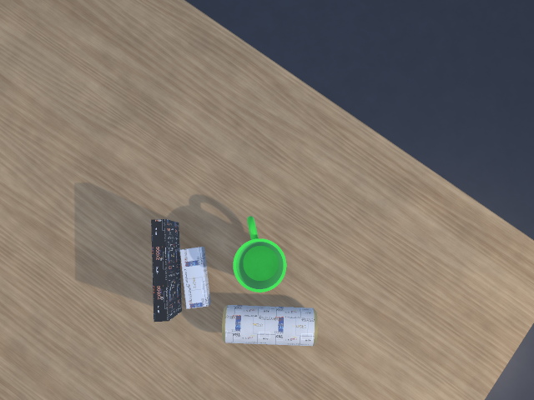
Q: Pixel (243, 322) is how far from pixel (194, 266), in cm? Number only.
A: 10.7
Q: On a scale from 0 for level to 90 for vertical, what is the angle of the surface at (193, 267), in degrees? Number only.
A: 0
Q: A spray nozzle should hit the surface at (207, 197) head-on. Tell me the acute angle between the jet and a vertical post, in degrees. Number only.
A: 0
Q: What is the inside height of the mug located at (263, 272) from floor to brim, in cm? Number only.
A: 7.4
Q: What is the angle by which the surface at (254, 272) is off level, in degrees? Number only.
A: 0
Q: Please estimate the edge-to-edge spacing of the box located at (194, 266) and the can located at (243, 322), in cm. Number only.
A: 2.3
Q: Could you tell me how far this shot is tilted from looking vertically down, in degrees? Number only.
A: 6
